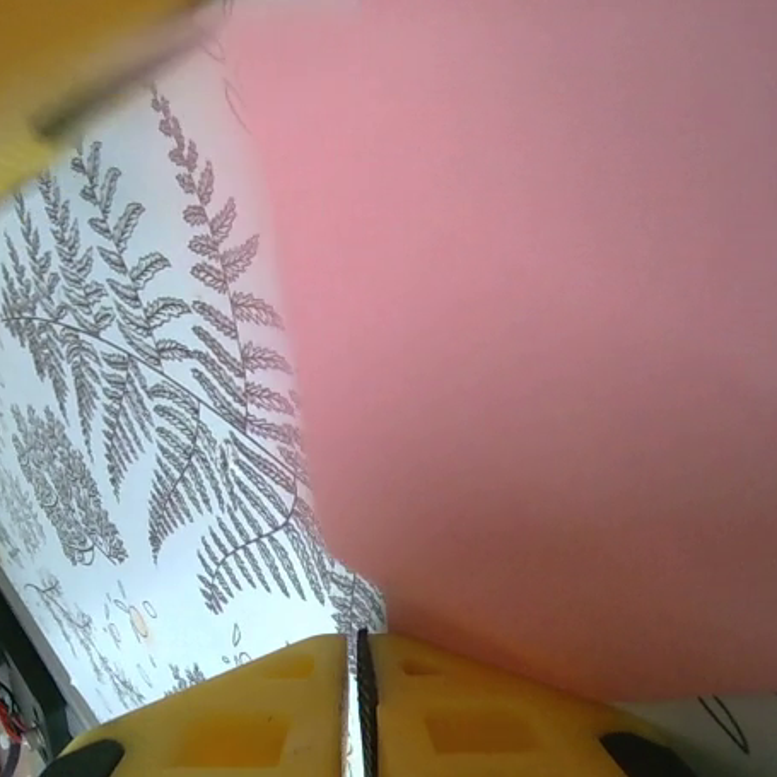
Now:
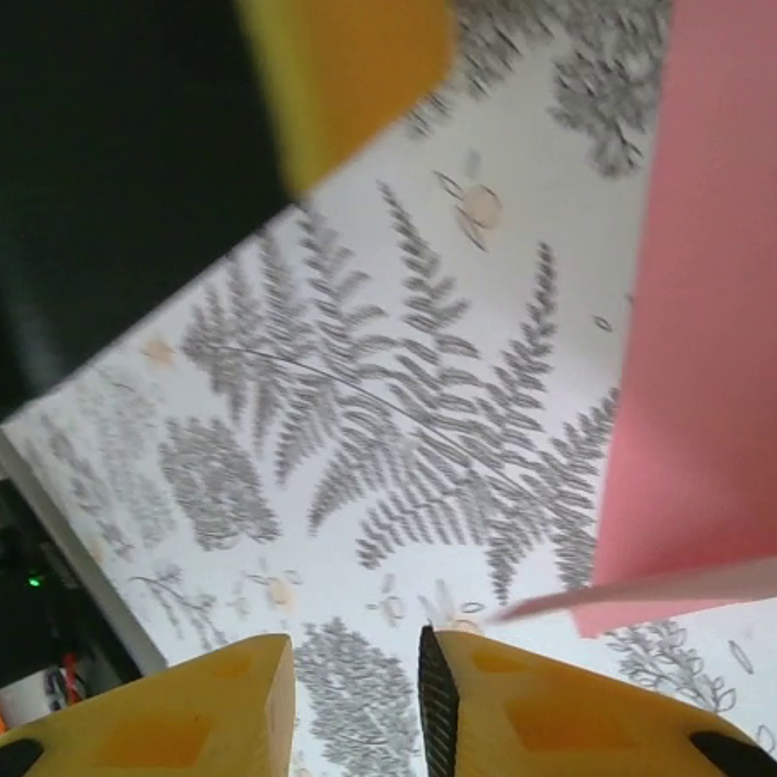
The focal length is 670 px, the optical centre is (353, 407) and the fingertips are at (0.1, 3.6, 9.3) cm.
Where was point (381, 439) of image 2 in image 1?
[196, 445]
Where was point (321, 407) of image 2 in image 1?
[132, 397]
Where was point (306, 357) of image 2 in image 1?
[105, 329]
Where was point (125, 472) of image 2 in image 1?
out of view
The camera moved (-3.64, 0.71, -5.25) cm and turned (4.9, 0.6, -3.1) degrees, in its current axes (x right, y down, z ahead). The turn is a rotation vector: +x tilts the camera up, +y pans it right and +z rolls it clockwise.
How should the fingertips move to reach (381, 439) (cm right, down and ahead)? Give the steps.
Same point in image 1: (196, 445)
Lens distortion: small
Corrected for the turn = (196, 445) rotated by (-4.9, -0.6, 3.1) degrees = (184, 494)
Parallax in x = 184 − 381 = -197 px
Pixels from centre = 184 − 353 = -169 px
Depth = (focal length × move right − pixels from centre × move ahead) / parallax = (670 × (-3.64) − (-169) × (-5.25)) / (-197) = (-2438.8 − 887.25) / (-197) = -3326.05 / (-197) = 16.9 cm
Right of the camera = (x − centre x) × depth / focal length = (381 − 353) × 16.9 / 670 = 0.7 cm
Down from the camera = (y − centre y) × depth / focal length = (439 − 407) × 16.9 / 670 = 0.8 cm
From the fingertips = (right, down, depth) − fingertips = (0.7, 0.8, 16.9) − (0.1, 3.6, 9.3) = (0.6, -2.8, 7.6) cm
Between the fingers? no
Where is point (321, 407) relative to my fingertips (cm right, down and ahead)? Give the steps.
Same point in image 1: (132, 397)
Lens distortion: small
Corrected for the turn = (132, 397) rotated by (-4.9, -0.6, 3.1) degrees = (123, 442)
Parallax in x = 123 − 321 = -198 px
Pixels from centre = 123 − 353 = -230 px
Depth = (focal length × move right − pixels from centre × move ahead) / parallax = (670 × (-3.64) − (-230) × (-5.25)) / (-198) = (-2438.8 − 1207.5) / (-198) = -3646.3 / (-198) = 18.4 cm
Right of the camera = (x − centre x) × depth / focal length = (321 − 353) × 18.4 / 670 = -0.9 cm
Down from the camera = (y − centre y) × depth / focal length = (407 − 407) × 18.4 / 670 = 0.0 cm
From the fingertips = (right, down, depth) − fingertips = (-0.9, 0.0, 18.4) − (0.1, 3.6, 9.3) = (-1.0, -3.6, 9.1) cm
Between the fingers? no
